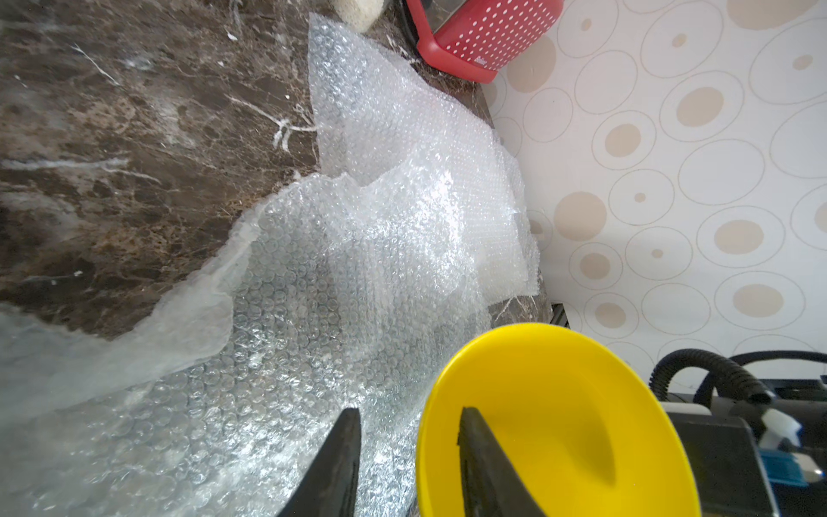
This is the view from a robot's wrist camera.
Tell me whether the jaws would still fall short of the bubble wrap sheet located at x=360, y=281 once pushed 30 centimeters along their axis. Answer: No.
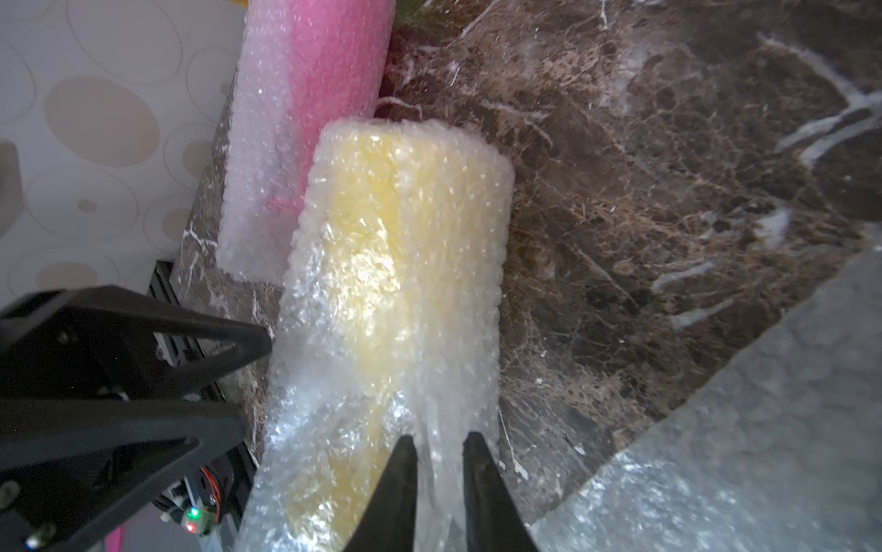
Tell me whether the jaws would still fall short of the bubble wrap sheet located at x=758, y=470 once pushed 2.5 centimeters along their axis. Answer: No.
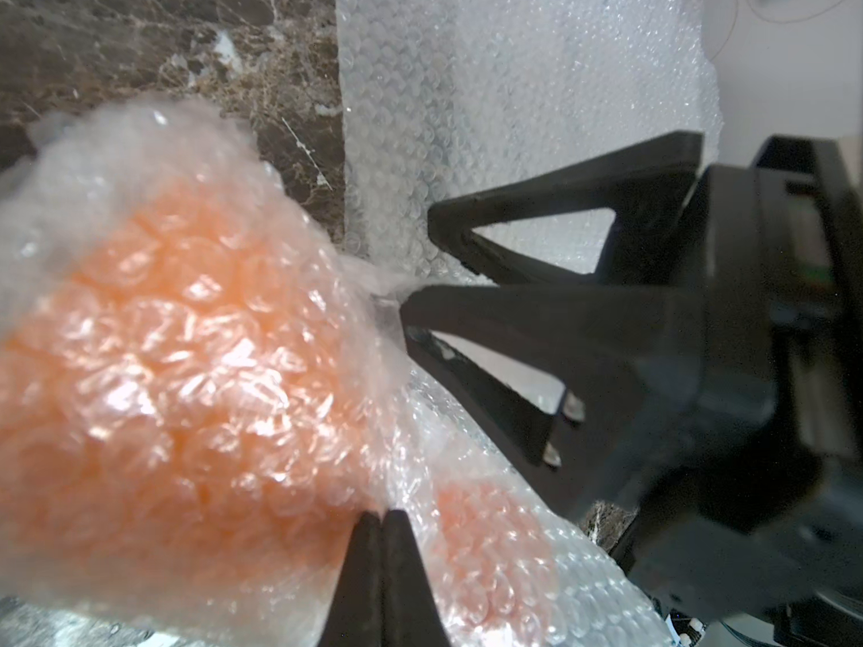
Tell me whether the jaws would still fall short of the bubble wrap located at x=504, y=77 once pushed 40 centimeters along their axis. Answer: No.
